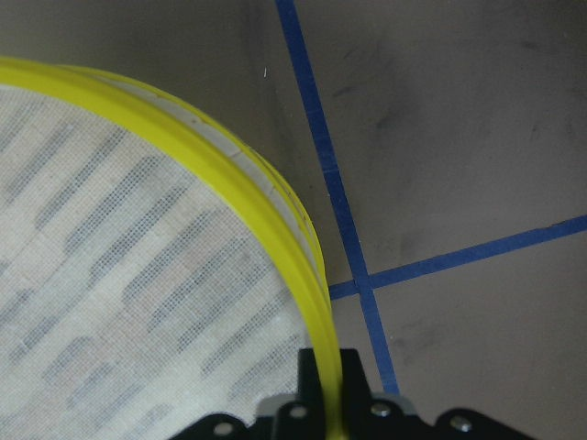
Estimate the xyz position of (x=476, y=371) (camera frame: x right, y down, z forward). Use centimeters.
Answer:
(12.1, 10.5, 28.8)

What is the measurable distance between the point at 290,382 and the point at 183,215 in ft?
0.25

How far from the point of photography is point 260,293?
6.21 inches

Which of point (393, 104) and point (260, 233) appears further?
point (393, 104)

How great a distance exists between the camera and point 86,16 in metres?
0.24

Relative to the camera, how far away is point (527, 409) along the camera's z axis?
295 millimetres

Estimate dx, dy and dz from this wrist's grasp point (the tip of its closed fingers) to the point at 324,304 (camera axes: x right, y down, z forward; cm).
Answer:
(-0.3, -3.4, -3.1)

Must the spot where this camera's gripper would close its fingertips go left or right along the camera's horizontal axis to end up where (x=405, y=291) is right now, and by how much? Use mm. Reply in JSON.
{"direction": "right", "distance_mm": 59}

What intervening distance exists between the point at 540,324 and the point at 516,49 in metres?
0.18

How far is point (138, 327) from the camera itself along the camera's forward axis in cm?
16.5

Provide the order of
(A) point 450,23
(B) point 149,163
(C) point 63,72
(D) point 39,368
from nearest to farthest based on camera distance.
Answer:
(C) point 63,72 < (B) point 149,163 < (D) point 39,368 < (A) point 450,23

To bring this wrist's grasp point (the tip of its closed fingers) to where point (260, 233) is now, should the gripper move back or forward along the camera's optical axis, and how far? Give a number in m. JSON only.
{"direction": "back", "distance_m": 0.041}

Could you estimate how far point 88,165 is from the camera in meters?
0.15

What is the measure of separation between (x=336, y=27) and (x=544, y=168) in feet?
0.50

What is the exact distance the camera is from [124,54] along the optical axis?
0.25 meters

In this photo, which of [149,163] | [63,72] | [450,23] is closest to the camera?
[63,72]

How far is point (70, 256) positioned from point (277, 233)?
89 mm

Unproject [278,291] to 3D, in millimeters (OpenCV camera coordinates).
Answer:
(-8, 27, 156)

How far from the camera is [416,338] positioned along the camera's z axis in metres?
0.28

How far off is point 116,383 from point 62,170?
0.285 ft

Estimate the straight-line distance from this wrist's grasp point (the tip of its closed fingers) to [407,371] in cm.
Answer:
15.0

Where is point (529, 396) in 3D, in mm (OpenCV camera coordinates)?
(160, 124, 293)

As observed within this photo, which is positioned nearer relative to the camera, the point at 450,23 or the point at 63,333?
the point at 63,333

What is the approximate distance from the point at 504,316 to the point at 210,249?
21.7cm

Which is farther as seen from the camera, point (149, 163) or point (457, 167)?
point (457, 167)

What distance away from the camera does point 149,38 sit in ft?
0.80

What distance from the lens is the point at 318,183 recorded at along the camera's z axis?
261 mm
